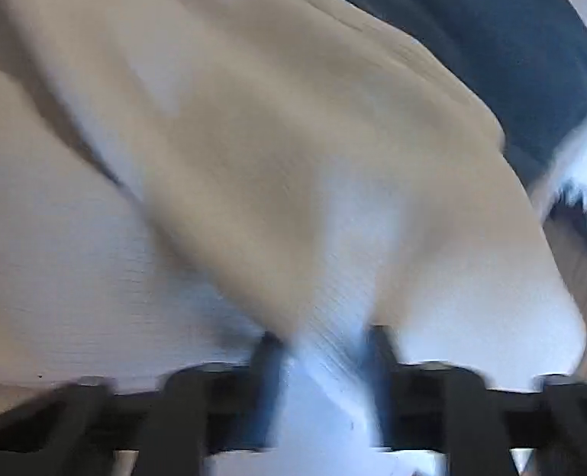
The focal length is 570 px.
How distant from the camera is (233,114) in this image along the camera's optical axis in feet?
0.470

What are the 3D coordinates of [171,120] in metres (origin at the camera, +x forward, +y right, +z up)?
(0.141, -0.031, 0.029)

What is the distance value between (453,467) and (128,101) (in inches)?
4.75

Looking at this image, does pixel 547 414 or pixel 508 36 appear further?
pixel 508 36

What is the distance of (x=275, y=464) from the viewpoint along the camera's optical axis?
0.166m

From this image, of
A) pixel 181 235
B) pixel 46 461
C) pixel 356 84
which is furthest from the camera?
pixel 356 84

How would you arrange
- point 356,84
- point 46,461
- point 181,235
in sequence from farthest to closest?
point 356,84 > point 181,235 > point 46,461

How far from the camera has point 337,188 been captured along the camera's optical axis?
0.455ft

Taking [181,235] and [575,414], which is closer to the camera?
[575,414]

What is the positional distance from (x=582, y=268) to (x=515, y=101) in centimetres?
74.5

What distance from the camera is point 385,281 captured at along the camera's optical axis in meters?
0.132

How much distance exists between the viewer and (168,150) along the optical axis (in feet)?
0.450

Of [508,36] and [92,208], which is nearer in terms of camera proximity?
[92,208]

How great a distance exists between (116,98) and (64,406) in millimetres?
91

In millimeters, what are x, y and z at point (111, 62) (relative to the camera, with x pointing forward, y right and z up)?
(154, -53, 50)

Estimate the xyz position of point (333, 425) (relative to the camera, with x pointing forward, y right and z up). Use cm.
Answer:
(17.4, 1.2, -6.0)

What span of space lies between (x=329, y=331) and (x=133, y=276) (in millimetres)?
50

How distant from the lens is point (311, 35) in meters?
0.167

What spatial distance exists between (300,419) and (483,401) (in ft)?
0.321

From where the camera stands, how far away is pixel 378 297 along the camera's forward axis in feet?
0.427

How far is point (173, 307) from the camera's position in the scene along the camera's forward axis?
139mm

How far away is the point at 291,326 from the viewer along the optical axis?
12.8 centimetres

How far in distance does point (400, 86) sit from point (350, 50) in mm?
19
